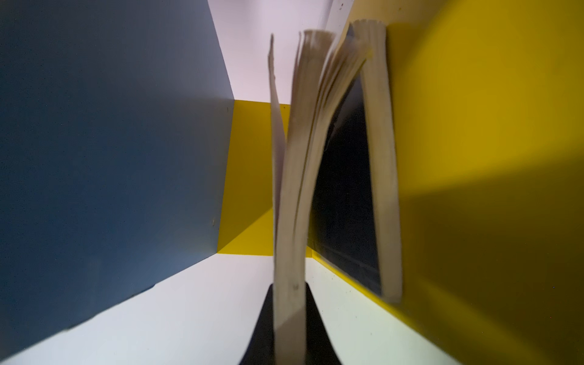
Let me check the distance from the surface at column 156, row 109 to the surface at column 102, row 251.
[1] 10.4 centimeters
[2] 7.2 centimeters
2
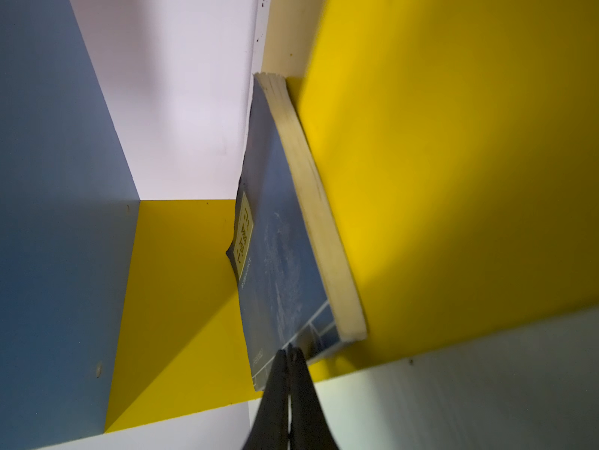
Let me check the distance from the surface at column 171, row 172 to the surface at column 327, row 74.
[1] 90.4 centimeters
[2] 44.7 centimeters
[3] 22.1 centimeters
2
